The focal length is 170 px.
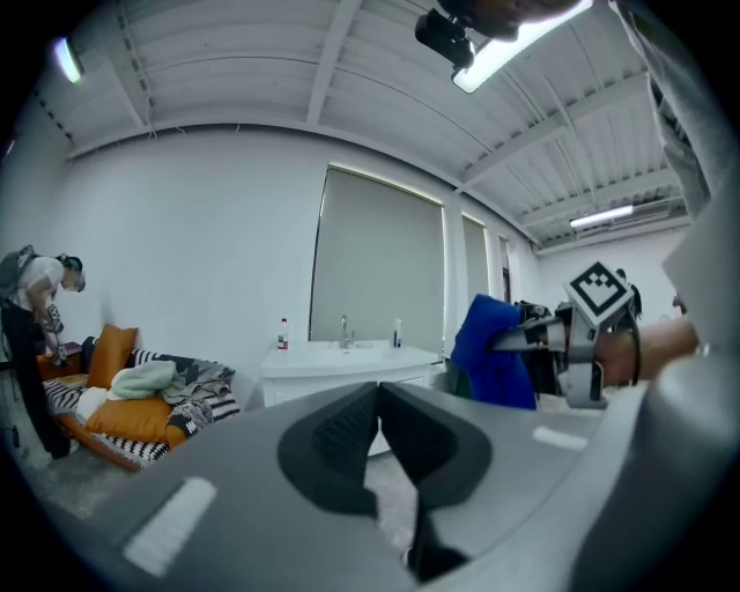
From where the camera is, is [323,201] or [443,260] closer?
[323,201]

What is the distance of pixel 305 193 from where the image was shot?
130.2 cm

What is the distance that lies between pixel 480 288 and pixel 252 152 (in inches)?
123.89

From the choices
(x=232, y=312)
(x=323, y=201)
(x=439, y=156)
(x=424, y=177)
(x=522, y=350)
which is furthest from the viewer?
(x=424, y=177)

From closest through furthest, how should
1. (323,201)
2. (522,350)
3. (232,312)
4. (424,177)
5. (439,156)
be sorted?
(522,350) < (232,312) < (323,201) < (439,156) < (424,177)

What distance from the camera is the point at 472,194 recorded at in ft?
6.630

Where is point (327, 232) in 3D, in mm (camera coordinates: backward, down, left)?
(-1503, -571, 413)

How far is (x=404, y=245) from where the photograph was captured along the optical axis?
1.824 m

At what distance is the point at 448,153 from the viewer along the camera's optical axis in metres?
1.606

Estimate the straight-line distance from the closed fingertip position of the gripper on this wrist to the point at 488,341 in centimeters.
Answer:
17.5

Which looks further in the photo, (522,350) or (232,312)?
(232,312)

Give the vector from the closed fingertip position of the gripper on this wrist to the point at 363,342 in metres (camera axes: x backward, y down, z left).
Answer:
(-1.225, 0.316, 0.083)

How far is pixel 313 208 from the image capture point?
1.330 m

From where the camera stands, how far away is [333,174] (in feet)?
5.075

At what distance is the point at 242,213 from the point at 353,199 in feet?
3.364

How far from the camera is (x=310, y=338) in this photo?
1395 mm

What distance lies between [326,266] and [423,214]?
1.366 m

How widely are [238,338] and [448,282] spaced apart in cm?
214.9

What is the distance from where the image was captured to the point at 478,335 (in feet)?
0.684

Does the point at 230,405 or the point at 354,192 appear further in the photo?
the point at 354,192

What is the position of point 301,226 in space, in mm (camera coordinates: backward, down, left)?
(-1279, -558, 575)

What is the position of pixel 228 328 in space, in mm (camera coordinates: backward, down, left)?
(-1010, 234, 1020)

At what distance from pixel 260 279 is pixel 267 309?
0.225 m

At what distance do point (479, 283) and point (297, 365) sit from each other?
2533 mm

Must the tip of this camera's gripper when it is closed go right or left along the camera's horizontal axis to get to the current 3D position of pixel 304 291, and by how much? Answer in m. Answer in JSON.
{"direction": "left", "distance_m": 0.523}

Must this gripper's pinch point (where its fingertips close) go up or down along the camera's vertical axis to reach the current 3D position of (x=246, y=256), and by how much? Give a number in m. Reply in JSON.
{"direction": "up", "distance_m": 0.345}

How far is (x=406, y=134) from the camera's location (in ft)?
4.655
